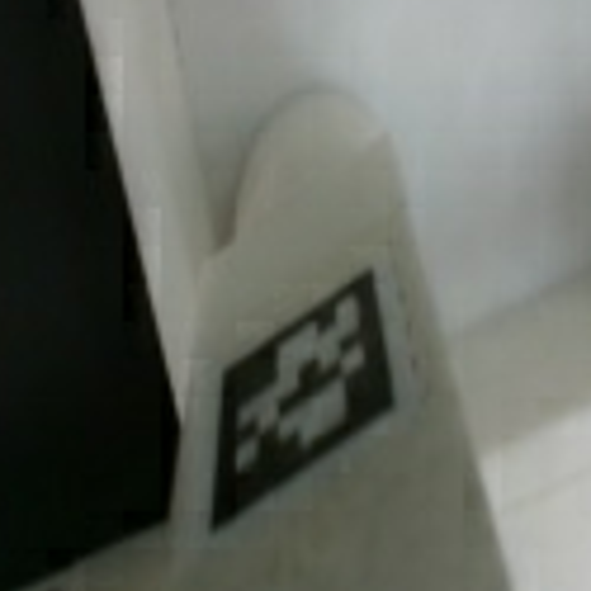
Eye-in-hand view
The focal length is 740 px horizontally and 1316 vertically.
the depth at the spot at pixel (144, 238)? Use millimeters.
114

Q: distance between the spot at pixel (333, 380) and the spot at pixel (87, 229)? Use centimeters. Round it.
8

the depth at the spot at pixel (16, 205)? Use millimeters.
143

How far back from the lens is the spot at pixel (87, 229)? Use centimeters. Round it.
14

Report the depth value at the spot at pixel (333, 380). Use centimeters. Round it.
8

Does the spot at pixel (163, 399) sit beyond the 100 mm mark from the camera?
yes

